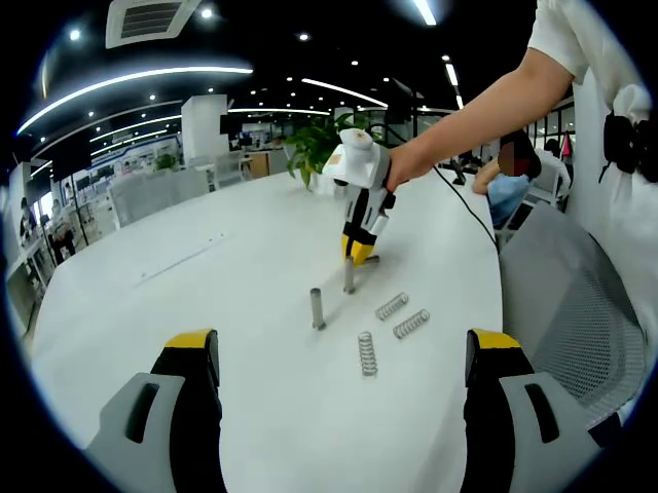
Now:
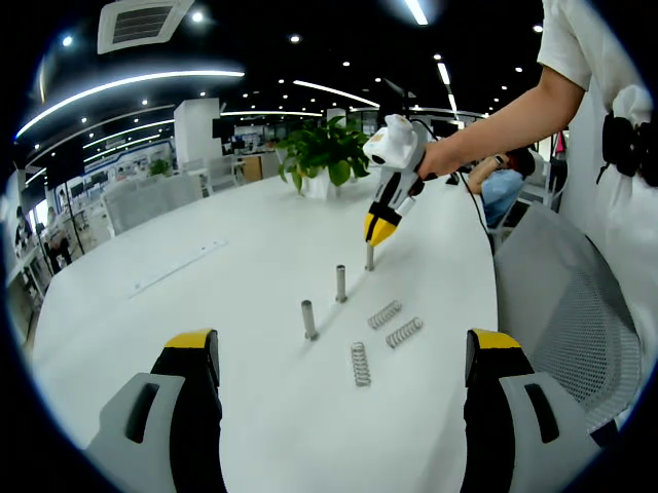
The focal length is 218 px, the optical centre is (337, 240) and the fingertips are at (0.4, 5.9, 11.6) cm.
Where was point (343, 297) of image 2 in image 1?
[351, 288]
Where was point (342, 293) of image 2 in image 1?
[350, 284]
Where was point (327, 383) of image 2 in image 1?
[333, 373]
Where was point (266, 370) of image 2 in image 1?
[272, 360]
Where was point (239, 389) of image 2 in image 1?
[242, 380]
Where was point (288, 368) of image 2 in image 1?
[294, 357]
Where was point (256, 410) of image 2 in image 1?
[260, 401]
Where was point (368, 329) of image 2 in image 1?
[376, 319]
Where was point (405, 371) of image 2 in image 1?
[411, 362]
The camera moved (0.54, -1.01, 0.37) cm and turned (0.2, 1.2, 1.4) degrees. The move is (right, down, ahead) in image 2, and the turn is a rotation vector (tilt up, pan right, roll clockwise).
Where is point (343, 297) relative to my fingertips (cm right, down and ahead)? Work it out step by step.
In image 1: (351, 288)
Lens distortion: small
Without the rotation = (351, 288) rotated by (-0.2, -1.2, -1.4) degrees = (348, 288)
Disparity in y = 288 - 297 = -9 px, too small to triangulate
Estimated depth ≈ 30.9 cm
Right of the camera ≈ 0.9 cm
Down from the camera ≈ 8.3 cm
From the fingertips = (right, down, depth) - fingertips = (0.9, 8.3, 30.9) - (0.4, 5.9, 11.6) = (0.5, 2.4, 19.3) cm
Between the fingers? no
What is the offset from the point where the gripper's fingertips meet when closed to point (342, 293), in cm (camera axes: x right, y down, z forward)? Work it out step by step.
In image 1: (350, 284)
Lens distortion: small
Without the rotation = (350, 284) rotated by (-0.2, -1.2, -1.4) degrees = (347, 284)
Disparity in y = 284 - 293 = -9 px, too small to triangulate
Estimated depth ≈ 30.5 cm
Right of the camera ≈ 0.8 cm
Down from the camera ≈ 7.6 cm
From the fingertips = (right, down, depth) - fingertips = (0.8, 7.6, 30.5) - (0.4, 5.9, 11.6) = (0.4, 1.7, 18.9) cm
Between the fingers? no
